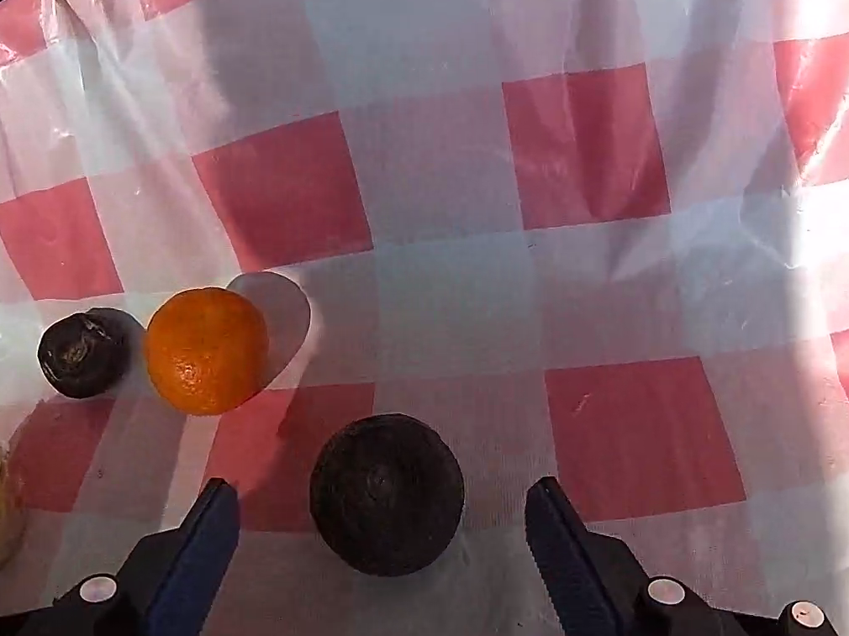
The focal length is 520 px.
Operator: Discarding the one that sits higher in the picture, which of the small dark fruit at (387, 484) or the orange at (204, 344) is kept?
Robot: the small dark fruit
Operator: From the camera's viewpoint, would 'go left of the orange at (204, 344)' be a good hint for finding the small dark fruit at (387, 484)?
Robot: no
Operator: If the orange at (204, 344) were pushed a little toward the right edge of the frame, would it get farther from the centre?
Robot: no
